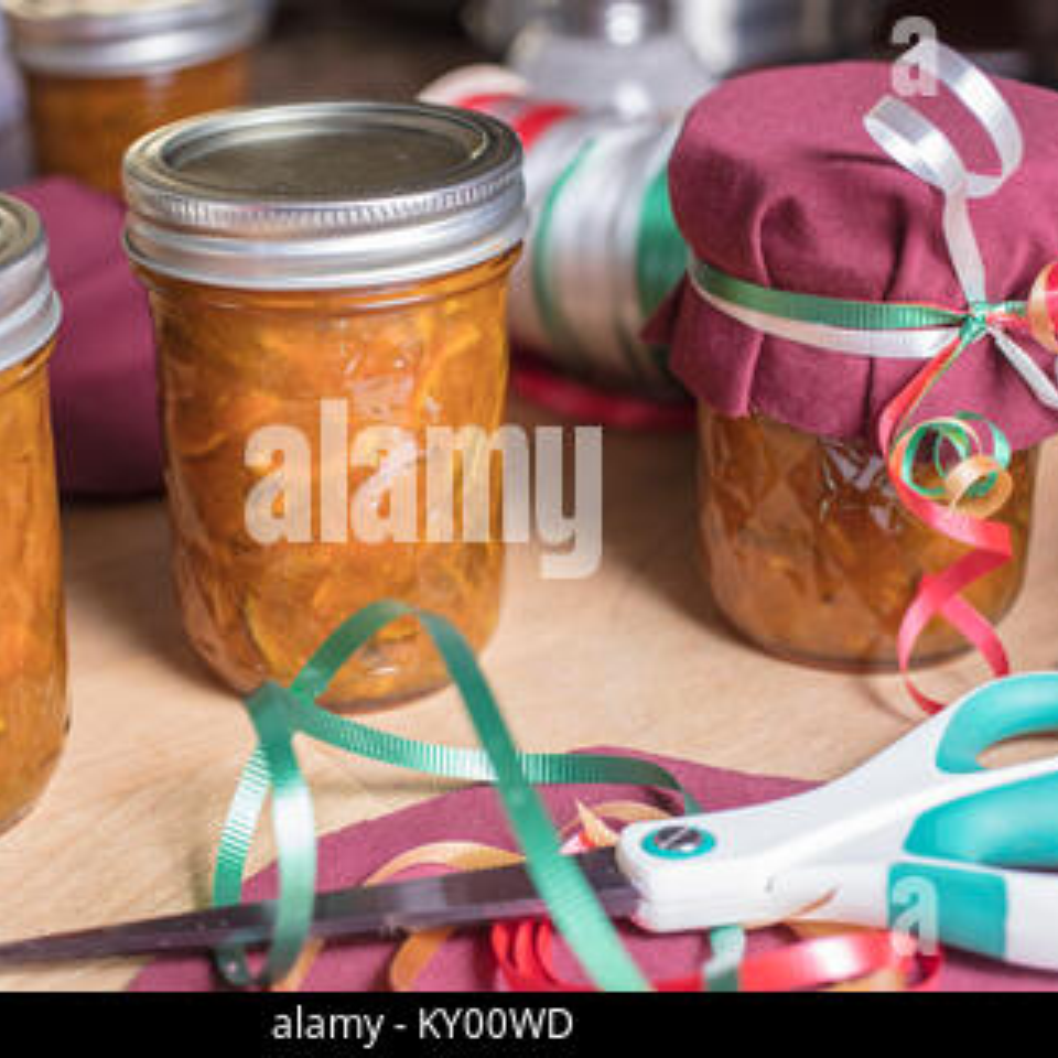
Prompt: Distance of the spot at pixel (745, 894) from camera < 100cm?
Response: yes

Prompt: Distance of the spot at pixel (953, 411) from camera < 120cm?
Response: yes

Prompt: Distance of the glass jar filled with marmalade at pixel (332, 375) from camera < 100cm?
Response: yes

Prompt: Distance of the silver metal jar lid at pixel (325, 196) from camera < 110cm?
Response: yes

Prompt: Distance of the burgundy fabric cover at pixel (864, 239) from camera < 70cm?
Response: yes

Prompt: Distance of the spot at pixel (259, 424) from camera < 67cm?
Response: yes

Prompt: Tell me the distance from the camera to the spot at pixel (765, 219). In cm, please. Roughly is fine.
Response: 49cm, roughly.

